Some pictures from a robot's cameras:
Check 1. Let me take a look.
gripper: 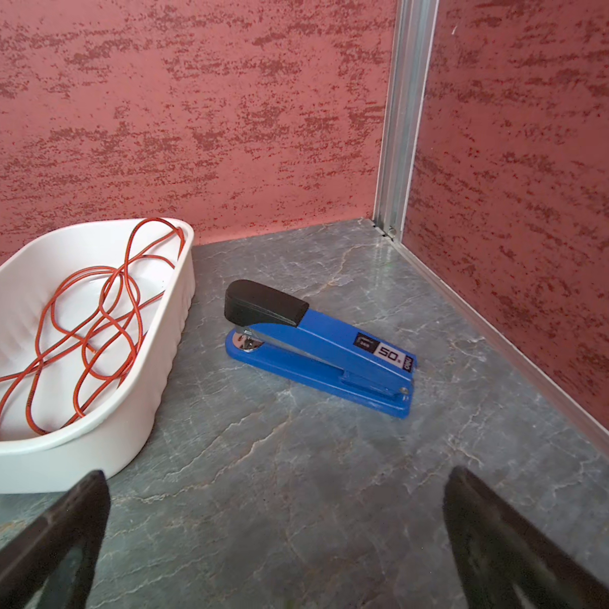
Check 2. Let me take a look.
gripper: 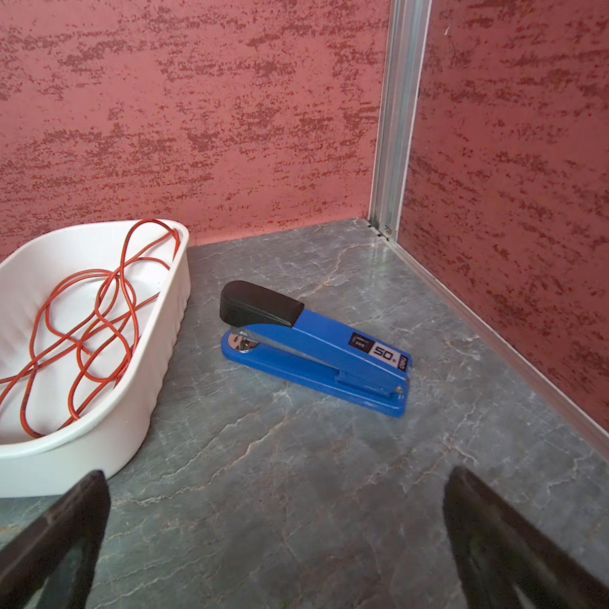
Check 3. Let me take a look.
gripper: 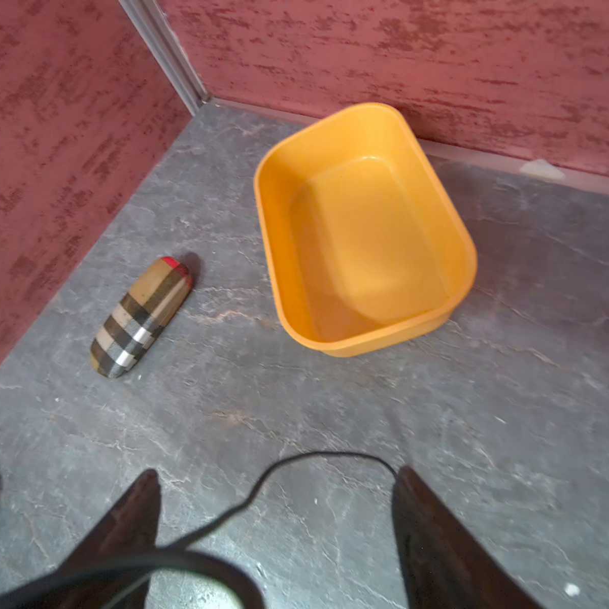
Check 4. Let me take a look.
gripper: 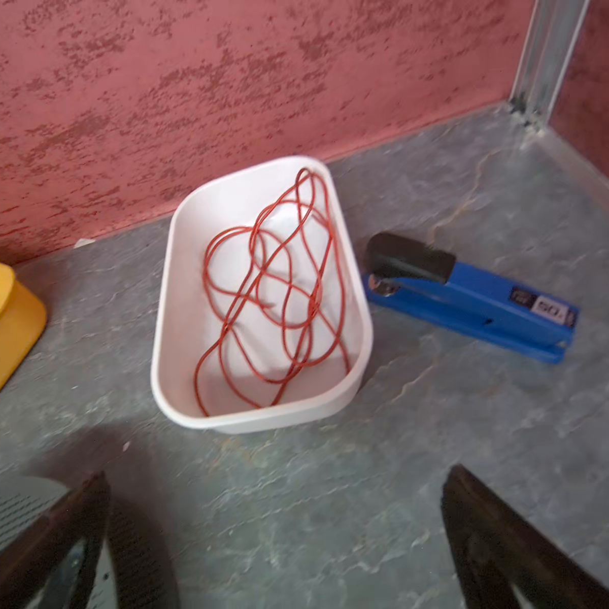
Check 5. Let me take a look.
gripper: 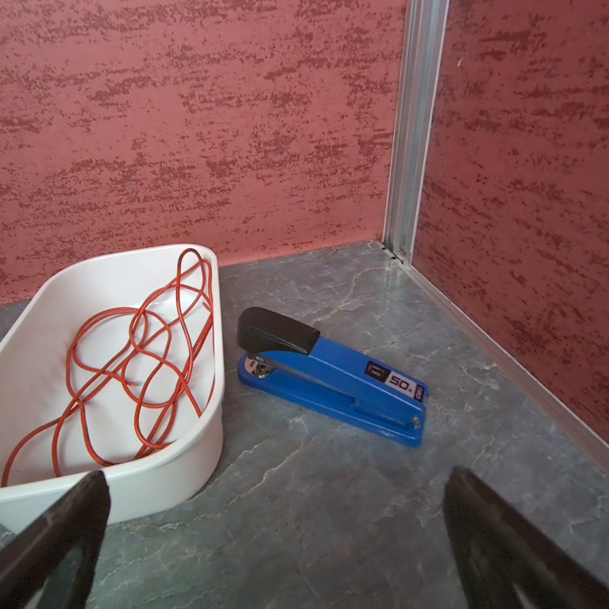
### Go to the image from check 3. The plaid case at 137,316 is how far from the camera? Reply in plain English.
Seen from the camera, the plaid case at 137,316 lies at a depth of 41.6 centimeters.

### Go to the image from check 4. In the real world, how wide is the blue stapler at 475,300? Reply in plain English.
The real width of the blue stapler at 475,300 is roughly 5.1 centimeters.

